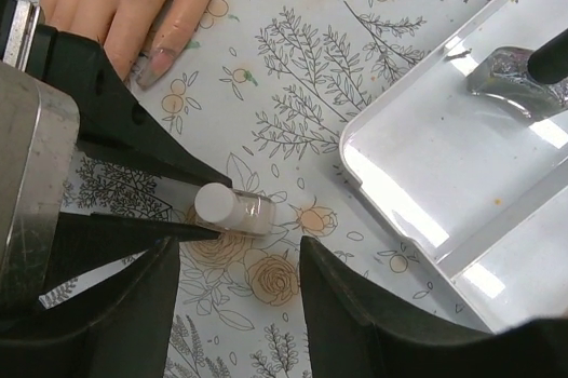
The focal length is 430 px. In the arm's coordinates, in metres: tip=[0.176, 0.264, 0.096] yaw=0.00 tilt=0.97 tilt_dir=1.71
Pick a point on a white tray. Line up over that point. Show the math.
White tray: at (483, 187)
Going straight down, the gripper lands at: (268, 241)
Offset right in the image: about 0.107 m
Offset up in the image: about 0.028 m
Image right, in the arm's axes = (cos(yaw), sin(yaw)) = (cos(0.00), sin(0.00)) = (1.000, 0.000)
Image up, in the arm's axes = (-sin(yaw), cos(yaw)) = (0.000, 1.000)
Move = offset right * image right + offset up * image up = 0.107 * (1.000, 0.000) + 0.028 * (0.000, 1.000) = (0.107, 0.028) m
Goal = tip + move = (0.176, 0.264) + (0.107, 0.028) = (0.283, 0.292) m
Distance to move = sqrt(0.107^2 + 0.028^2) = 0.111 m
Lined up already (within 0.02 m)? 0.111 >= 0.02, so no
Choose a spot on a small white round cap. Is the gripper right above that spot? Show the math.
Small white round cap: at (218, 206)
Going straight down, the gripper lands at: (268, 241)
Offset right in the image: about -0.011 m
Offset up in the image: about 0.015 m
Image right, in the arm's axes = (cos(yaw), sin(yaw)) = (cos(0.00), sin(0.00)) = (1.000, 0.000)
Image up, in the arm's axes = (-sin(yaw), cos(yaw)) = (0.000, 1.000)
Move = offset right * image right + offset up * image up = -0.011 * (1.000, 0.000) + 0.015 * (0.000, 1.000) = (-0.011, 0.015) m
Goal = tip + move = (0.176, 0.264) + (-0.011, 0.015) = (0.165, 0.279) m
Distance to move = sqrt((-0.011)^2 + 0.015^2) = 0.019 m
Lined up (within 0.02 m)? 0.019 < 0.02, so yes
